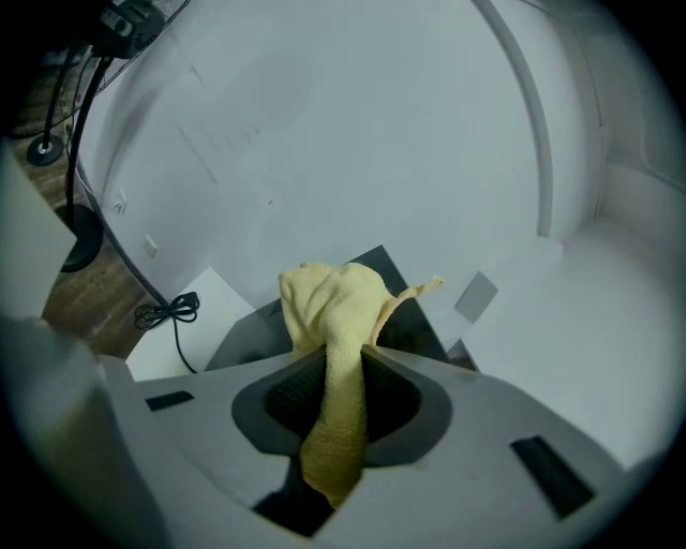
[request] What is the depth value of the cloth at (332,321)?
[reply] 10.8 cm.
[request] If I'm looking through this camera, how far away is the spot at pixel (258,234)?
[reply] 50.8 cm.
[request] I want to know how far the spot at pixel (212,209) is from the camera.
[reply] 44.7 cm.
